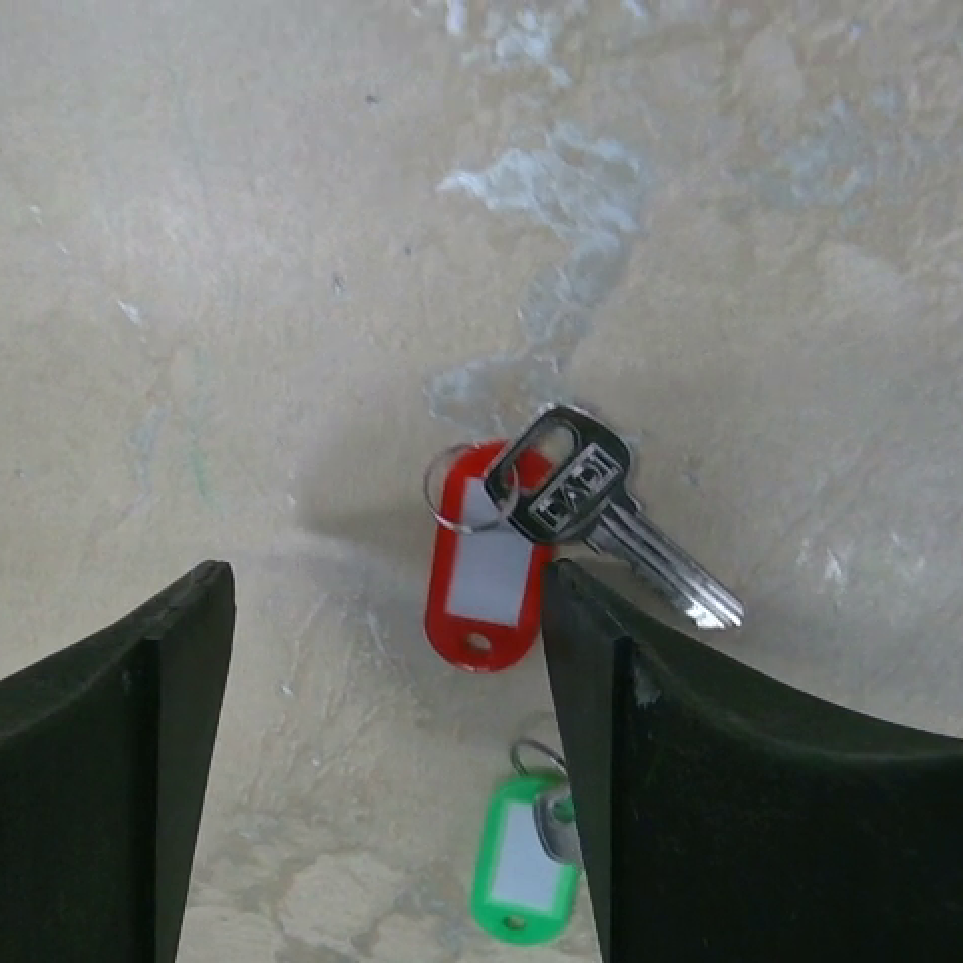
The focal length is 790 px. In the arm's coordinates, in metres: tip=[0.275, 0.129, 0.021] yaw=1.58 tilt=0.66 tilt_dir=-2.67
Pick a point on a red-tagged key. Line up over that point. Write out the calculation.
Red-tagged key: pixel (484, 578)
Going straight down, the gripper lands at: (406, 552)
Offset right in the picture: about 0.017 m
Offset up in the picture: about -0.003 m
Picture right, in the arm's axes = (cos(yaw), sin(yaw)) = (cos(1.58), sin(1.58)) = (-0.009, 1.000)
Picture up, in the arm's axes = (-sin(yaw), cos(yaw)) = (-1.000, -0.009)
Move = offset right * picture right + offset up * picture up = 0.017 * (-0.009, 1.000) + (-0.003) * (-1.000, -0.009) = (0.003, 0.017) m
Goal = tip + move = (0.275, 0.129) + (0.003, 0.017) = (0.278, 0.146) m
Length of the move = sqrt(0.003^2 + 0.017^2) = 0.017 m
Lined up before the move (within 0.02 m)? 0.017 < 0.02, so yes
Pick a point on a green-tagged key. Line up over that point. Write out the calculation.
Green-tagged key: pixel (526, 863)
Going straight down, the gripper lands at: (406, 552)
Offset right in the picture: about 0.027 m
Offset up in the picture: about -0.072 m
Picture right, in the arm's axes = (cos(yaw), sin(yaw)) = (cos(1.58), sin(1.58)) = (-0.009, 1.000)
Picture up, in the arm's axes = (-sin(yaw), cos(yaw)) = (-1.000, -0.009)
Move = offset right * picture right + offset up * picture up = 0.027 * (-0.009, 1.000) + (-0.072) * (-1.000, -0.009) = (0.072, 0.028) m
Goal = tip + move = (0.275, 0.129) + (0.072, 0.028) = (0.347, 0.157) m
Length of the move = sqrt(0.072^2 + 0.028^2) = 0.077 m
Lined up before the move (within 0.02 m)? 0.077 >= 0.02, so no
